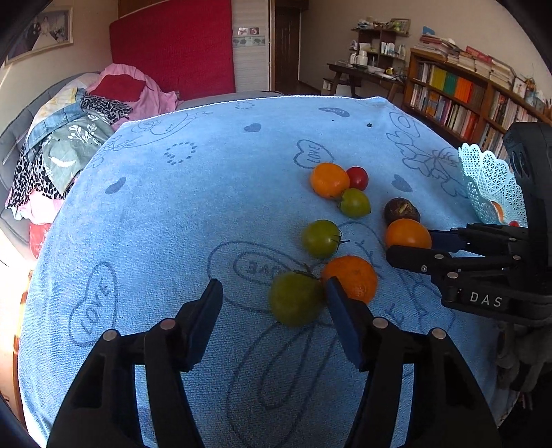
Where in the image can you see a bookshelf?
(466, 100)

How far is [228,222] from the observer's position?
0.612ft

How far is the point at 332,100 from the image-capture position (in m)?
0.493

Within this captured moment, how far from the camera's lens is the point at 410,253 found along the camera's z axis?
133mm

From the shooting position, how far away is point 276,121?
0.355 meters

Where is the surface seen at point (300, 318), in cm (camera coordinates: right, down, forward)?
(1.6, 5.3, 11.5)

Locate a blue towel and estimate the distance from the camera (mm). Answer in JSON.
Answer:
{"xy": [173, 214], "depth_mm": 191}

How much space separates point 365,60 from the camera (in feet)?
5.253

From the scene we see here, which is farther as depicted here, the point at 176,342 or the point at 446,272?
the point at 446,272

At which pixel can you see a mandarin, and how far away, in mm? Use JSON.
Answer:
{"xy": [352, 277], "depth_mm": 123}

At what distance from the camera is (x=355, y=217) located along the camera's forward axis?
190 millimetres

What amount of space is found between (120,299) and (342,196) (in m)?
0.211

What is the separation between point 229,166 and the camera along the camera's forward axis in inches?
9.75

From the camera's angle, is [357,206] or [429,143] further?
[429,143]

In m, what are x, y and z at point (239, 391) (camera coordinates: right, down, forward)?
(-0.020, 0.096, 0.096)

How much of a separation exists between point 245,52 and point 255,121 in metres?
3.142

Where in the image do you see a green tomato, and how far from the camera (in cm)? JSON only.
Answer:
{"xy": [296, 299], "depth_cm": 11.5}

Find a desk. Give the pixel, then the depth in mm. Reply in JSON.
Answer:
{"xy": [362, 72], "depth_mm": 1502}

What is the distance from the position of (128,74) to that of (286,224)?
2.029 meters

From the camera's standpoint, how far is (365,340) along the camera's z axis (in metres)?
0.065

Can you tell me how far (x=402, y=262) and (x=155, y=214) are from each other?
226 millimetres

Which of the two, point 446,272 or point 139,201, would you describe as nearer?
point 446,272
